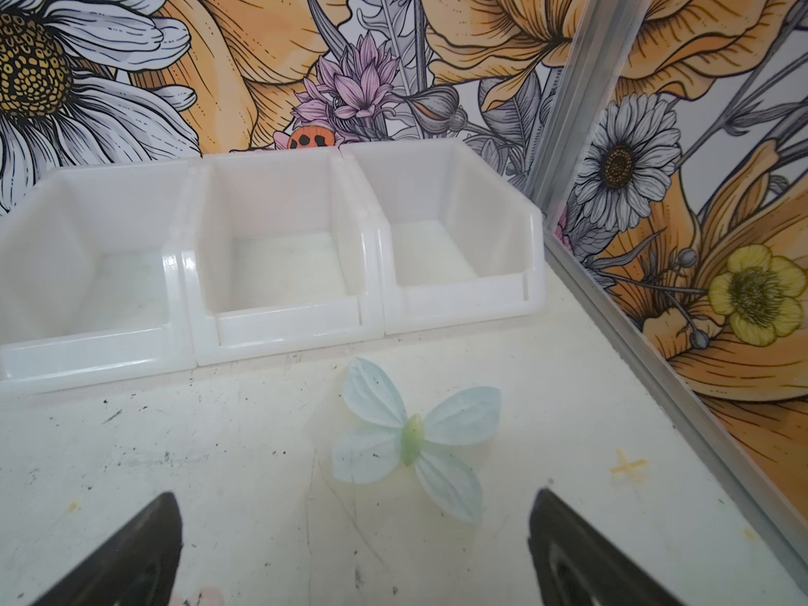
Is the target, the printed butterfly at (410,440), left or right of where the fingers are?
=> It's right for the printed butterfly at (410,440).
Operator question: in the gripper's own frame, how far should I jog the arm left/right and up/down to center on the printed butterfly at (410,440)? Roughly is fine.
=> The gripper should go 3 cm to the right and 8 cm down.
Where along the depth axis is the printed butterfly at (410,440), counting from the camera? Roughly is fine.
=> 21 cm from the camera.
